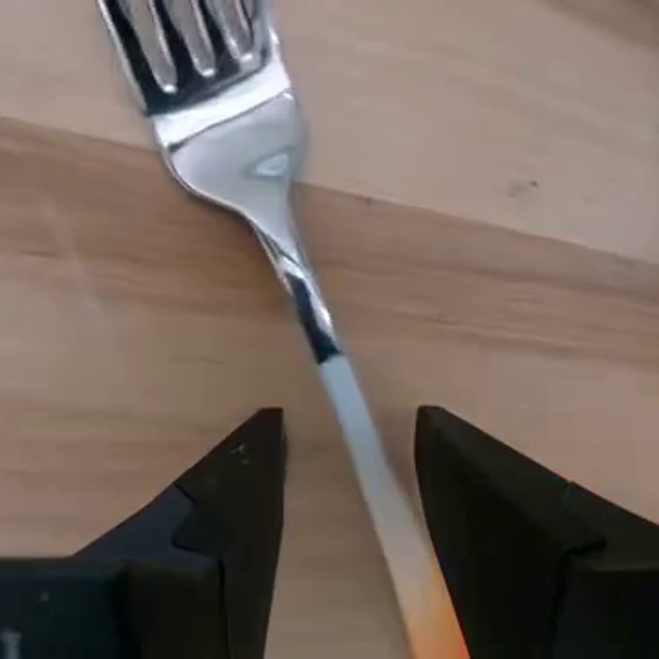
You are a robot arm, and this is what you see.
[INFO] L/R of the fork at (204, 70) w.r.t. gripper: Left.
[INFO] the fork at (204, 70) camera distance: 10 cm.
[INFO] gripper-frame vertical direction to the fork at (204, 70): Up.
